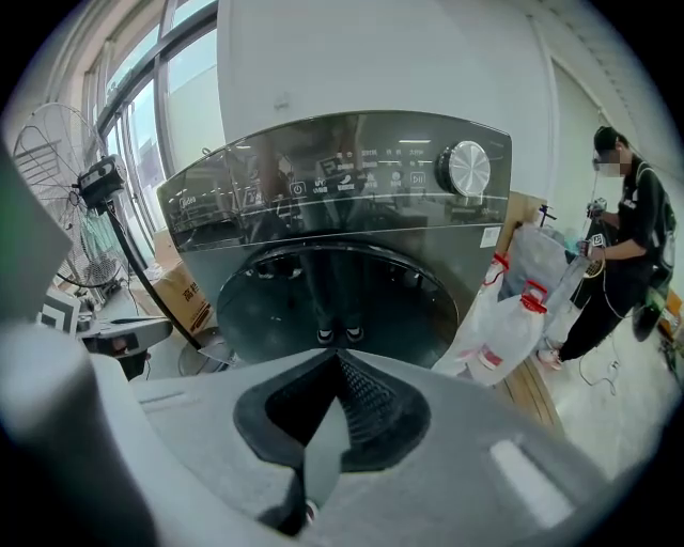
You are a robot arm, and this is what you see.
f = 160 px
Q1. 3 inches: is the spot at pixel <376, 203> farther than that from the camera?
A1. yes

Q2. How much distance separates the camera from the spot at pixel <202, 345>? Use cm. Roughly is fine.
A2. 77 centimeters.

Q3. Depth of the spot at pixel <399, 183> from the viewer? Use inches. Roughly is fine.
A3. Maybe 6 inches.

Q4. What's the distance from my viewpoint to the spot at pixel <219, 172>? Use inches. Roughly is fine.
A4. Looks like 6 inches.

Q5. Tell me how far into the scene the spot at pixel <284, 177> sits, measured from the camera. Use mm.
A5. I'd estimate 161 millimeters.

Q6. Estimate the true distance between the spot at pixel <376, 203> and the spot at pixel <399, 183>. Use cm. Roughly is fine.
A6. Estimated: 3 centimeters.

